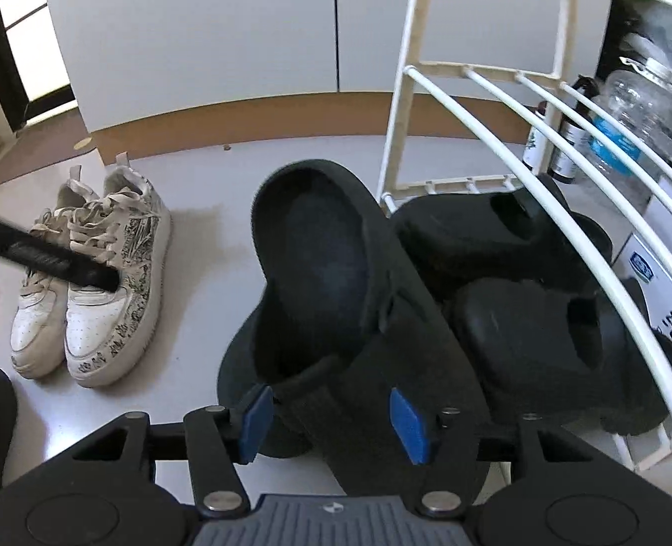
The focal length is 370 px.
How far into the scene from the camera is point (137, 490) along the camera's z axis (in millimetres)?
51

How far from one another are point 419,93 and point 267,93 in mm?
241

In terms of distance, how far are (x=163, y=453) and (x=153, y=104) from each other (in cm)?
64.4

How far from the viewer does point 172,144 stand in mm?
623

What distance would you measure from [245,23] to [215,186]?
0.856 ft

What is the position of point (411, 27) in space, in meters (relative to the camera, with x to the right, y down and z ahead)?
(0.062, -0.206, 0.254)

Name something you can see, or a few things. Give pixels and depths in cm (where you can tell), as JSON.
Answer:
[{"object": "floor", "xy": [199, 247], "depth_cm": 44.9}, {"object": "black slipper", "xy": [339, 287]}, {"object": "white wire rack", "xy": [504, 152]}]

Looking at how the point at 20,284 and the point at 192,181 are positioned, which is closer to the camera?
the point at 20,284

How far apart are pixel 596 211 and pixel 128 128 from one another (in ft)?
2.755

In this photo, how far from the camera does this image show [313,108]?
567 millimetres

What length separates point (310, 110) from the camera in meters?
0.571

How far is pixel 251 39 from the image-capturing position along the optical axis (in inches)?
18.42

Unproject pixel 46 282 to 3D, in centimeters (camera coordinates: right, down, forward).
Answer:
(-33.7, 0.3, 33.4)

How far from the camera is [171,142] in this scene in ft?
2.031

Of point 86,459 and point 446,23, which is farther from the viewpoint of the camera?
point 446,23

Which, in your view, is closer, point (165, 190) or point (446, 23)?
point (446, 23)

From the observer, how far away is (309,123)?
591 mm

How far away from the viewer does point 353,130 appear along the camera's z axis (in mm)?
597
